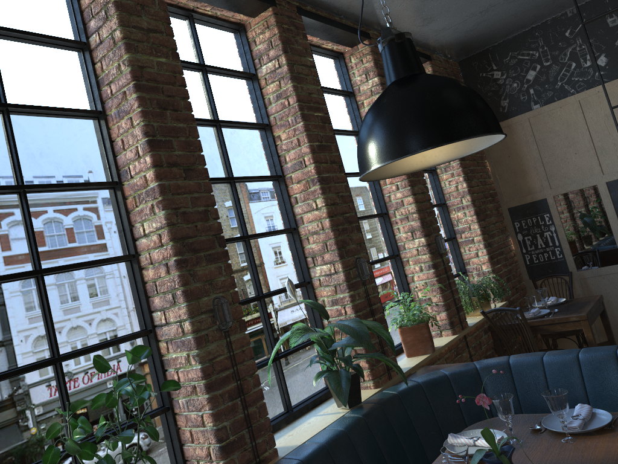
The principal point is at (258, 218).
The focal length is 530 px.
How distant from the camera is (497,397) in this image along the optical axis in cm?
232

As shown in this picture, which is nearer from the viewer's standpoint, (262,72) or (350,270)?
(350,270)

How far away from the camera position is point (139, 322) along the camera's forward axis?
2.35 metres

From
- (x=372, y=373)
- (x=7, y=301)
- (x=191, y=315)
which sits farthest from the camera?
(x=372, y=373)

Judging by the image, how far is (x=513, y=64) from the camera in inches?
213

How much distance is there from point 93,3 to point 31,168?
2.79 feet

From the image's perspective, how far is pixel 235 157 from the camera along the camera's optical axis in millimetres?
3123

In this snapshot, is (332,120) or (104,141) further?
(332,120)

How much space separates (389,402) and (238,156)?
1597 millimetres

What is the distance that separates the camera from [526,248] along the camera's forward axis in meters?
5.46

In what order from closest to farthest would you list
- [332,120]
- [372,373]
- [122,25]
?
[122,25]
[372,373]
[332,120]

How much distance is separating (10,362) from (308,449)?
4.24ft

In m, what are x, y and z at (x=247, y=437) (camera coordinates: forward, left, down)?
(2.26, 0.04, 0.93)

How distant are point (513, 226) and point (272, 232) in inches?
138

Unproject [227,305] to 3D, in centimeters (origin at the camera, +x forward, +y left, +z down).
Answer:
(229, 13, 38)

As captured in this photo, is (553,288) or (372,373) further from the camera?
(553,288)

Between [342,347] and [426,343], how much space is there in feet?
3.30

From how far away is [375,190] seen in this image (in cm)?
427

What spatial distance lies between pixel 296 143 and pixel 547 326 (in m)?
2.59

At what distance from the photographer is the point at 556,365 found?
277 centimetres

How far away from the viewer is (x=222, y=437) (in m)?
2.16

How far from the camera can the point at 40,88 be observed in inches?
90.5

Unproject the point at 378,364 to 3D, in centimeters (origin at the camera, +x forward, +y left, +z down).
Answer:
(313, -71, 86)
